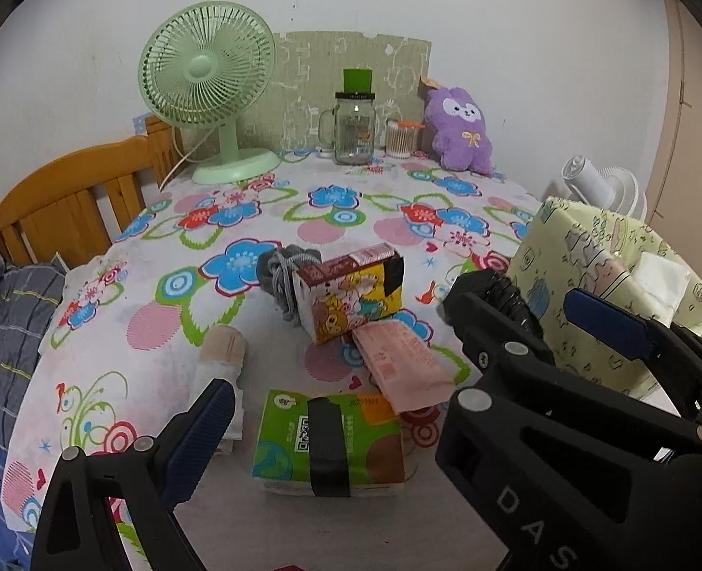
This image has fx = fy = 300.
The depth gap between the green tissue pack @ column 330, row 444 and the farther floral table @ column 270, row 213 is 9.4 inches.
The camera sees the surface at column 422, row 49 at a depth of 19.6 inches.
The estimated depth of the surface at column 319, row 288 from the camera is 7.1 inches.
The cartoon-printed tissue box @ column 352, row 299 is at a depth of 7.9 inches.
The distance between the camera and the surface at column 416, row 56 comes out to 20.1 inches.
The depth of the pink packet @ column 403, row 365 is 6.5 inches.
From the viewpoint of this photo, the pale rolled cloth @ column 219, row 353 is 7.1 inches away.
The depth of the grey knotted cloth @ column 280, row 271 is 8.4 inches.
